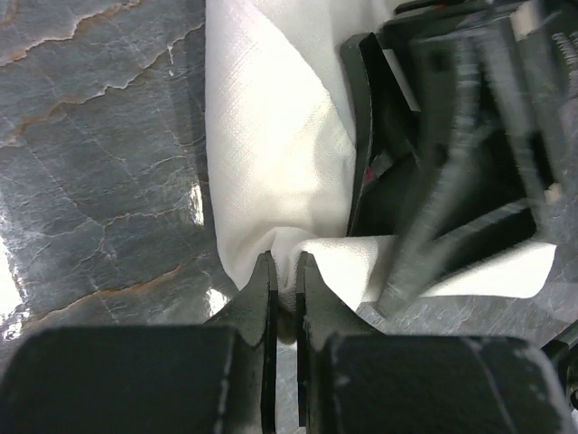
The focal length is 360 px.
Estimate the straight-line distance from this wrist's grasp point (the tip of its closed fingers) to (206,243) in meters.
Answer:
0.04

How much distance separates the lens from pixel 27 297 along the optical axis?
0.12 metres

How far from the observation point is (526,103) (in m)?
0.11

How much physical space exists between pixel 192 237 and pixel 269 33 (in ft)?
0.29

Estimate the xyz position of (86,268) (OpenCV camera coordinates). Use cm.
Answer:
(-7.9, 1.9, 13.3)

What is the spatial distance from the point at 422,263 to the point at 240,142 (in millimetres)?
90

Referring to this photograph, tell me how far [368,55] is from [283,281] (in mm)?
114

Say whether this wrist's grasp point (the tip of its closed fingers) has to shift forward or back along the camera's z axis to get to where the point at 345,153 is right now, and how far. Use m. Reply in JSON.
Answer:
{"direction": "forward", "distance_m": 0.025}

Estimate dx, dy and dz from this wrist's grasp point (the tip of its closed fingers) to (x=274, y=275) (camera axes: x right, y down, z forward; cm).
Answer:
(-0.5, 0.0, -3.3)

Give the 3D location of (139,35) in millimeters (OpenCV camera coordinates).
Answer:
(-59, -69, 133)

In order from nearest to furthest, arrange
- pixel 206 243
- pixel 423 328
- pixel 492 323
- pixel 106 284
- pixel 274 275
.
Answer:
1. pixel 274 275
2. pixel 106 284
3. pixel 206 243
4. pixel 423 328
5. pixel 492 323

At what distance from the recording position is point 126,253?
5.52 inches

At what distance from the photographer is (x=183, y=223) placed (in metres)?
0.15

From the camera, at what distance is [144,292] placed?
0.477 ft

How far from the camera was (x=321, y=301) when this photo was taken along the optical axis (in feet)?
0.31

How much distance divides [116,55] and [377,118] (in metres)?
0.12

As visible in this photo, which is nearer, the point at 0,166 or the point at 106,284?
the point at 0,166

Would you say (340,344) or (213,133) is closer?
(340,344)

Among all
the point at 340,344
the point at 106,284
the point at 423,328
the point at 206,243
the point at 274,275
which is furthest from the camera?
the point at 423,328

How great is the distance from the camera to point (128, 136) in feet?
0.45

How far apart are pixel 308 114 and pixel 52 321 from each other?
0.13 m

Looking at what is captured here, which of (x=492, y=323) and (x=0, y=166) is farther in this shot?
(x=492, y=323)

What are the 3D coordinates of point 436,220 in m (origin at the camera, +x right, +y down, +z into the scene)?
(0.055, 0.001, 0.136)

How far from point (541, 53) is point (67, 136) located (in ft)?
0.52

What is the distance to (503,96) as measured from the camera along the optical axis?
0.356ft

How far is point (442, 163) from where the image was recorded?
4.93 inches

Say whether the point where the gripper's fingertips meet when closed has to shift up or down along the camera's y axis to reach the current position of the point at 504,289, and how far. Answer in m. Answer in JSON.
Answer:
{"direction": "down", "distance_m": 0.025}
